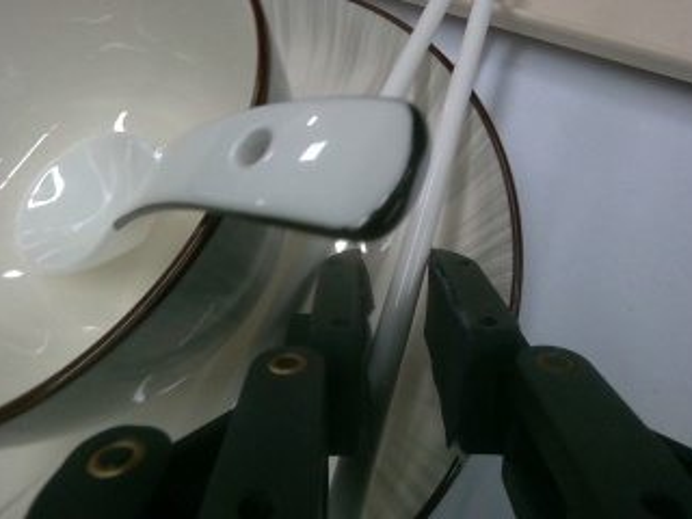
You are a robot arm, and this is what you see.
From this vantage point, how far off is the spot at 1,433?
A. 21.6 centimeters
B. 7.0 centimeters
C. 38.1 centimeters
D. 12.3 centimeters
Answer: B.
How far is the white spoon at 217,171 from where the picture was taken?
A. 17.1 centimeters
B. 28.3 centimeters
C. 6.2 centimeters
D. 10.3 centimeters
Answer: C.
Now find how far the spot at 1,247 is from the spot at 128,128.
A. 9.6 centimeters
B. 39.0 centimeters
C. 19.3 centimeters
D. 4.7 centimeters
Answer: D.
The spot at 656,273 is how far from the camera?
A. 7.9 centimeters
B. 12.6 centimeters
C. 3.1 centimeters
D. 4.9 centimeters
Answer: B.
What's the camera depth reading for the spot at 128,128?
A. 28.3 centimeters
B. 61.9 centimeters
C. 13.0 centimeters
Answer: C.
